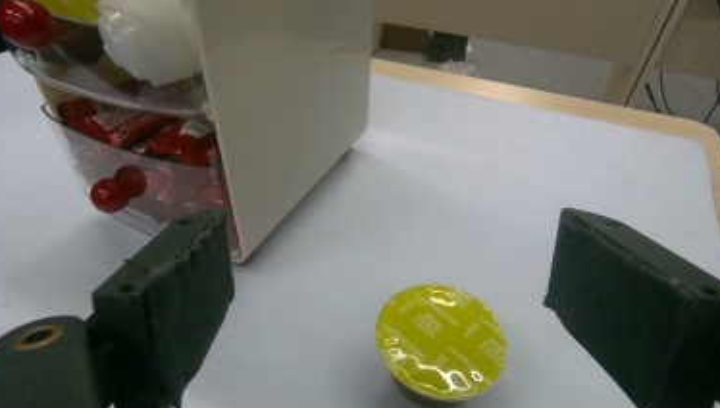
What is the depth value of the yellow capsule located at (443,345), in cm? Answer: 16.8 cm
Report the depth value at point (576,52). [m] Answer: 1.500 m
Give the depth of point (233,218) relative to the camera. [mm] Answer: 201 mm
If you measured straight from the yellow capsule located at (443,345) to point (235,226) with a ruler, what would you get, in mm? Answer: 111 mm
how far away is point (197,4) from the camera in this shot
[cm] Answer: 13.8 cm
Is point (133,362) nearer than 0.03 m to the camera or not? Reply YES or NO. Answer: NO
